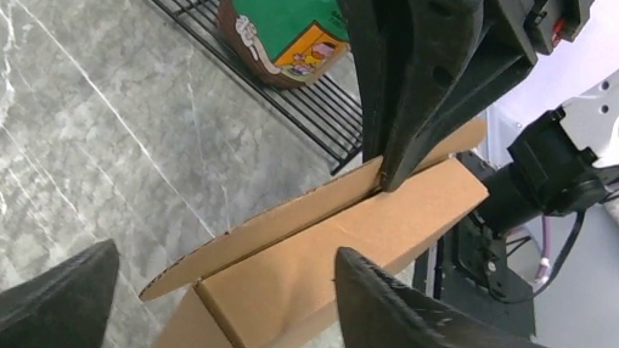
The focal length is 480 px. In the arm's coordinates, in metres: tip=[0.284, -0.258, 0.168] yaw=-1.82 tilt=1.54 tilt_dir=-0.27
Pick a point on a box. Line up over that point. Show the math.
Box: at (257, 301)
Where the gripper would land: (215, 265)
Gap right in the image ≈ 0.017 m
Gap up in the image ≈ -0.007 m
Image right, in the arm's axes = (cos(yaw), sin(yaw)) = (cos(-1.82), sin(-1.82)) = (-0.247, -0.969)
Image up, in the arm's axes = (-sin(yaw), cos(yaw)) = (0.969, -0.247)
Move = gap right × image right + gap up × image up = 0.017 × (-0.247, -0.969) + (-0.007) × (0.969, -0.247) = (-0.011, -0.015) m
New position = tip + move = (0.284, -0.258) + (-0.011, -0.015) = (0.273, -0.273) m
Length of the move = √((-0.011)² + (-0.015)²) = 0.019 m
Already lined up (within 0.02 m)? 0.019 < 0.02, so yes
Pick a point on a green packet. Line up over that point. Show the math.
Green packet: at (281, 20)
Where the gripper would land: (215, 265)
Gap right in the image ≈ 0.075 m
Gap up in the image ≈ 0.289 m
Image right, in the arm's axes = (cos(yaw), sin(yaw)) = (cos(-1.82), sin(-1.82)) = (-0.247, -0.969)
Image up, in the arm's axes = (-sin(yaw), cos(yaw)) = (0.969, -0.247)
Move = gap right × image right + gap up × image up = 0.075 × (-0.247, -0.969) + 0.289 × (0.969, -0.247) = (0.262, -0.144) m
New position = tip + move = (0.284, -0.258) + (0.262, -0.144) = (0.546, -0.402) m
Length of the move = √(0.262² + (-0.144)²) = 0.299 m
Already lined up (within 0.02 m)? 0.299 ≥ 0.02, so no
